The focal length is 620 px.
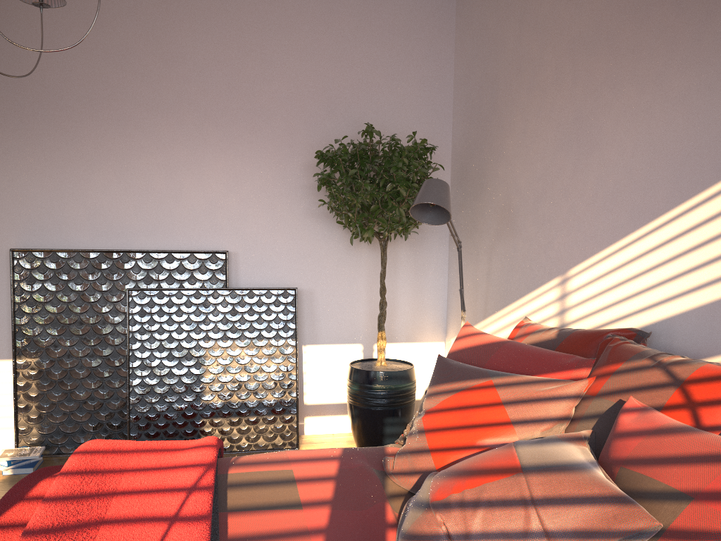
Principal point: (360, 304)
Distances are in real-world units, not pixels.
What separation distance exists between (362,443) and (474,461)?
7.55 feet

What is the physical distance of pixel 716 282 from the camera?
1987 millimetres

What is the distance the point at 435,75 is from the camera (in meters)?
4.17

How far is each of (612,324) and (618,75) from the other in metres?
0.99

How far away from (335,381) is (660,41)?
2781mm

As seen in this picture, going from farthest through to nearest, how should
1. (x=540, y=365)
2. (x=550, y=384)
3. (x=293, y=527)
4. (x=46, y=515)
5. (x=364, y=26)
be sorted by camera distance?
(x=364, y=26)
(x=540, y=365)
(x=550, y=384)
(x=293, y=527)
(x=46, y=515)

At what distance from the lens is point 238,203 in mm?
3979

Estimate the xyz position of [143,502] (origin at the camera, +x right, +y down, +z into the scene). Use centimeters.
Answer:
(-61, 55, 175)

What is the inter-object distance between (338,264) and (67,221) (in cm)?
169

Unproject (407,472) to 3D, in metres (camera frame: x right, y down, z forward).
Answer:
(0.15, 0.55, 2.04)

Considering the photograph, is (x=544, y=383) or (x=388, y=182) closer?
(x=544, y=383)

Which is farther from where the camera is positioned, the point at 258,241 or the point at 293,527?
the point at 258,241

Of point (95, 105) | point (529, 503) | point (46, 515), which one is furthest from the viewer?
point (95, 105)

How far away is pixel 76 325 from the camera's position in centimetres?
374

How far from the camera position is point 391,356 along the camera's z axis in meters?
4.31

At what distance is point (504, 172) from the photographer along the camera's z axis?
11.3 ft

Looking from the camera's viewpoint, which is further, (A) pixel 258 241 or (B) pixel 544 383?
(A) pixel 258 241

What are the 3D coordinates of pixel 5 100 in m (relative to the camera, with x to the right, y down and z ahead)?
(-2.07, -1.19, 3.63)

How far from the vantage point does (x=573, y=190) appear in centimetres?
279

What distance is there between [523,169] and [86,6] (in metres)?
2.70

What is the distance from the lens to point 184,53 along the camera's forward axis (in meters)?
3.81

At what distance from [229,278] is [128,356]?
2.56 feet

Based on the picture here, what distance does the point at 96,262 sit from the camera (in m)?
3.75
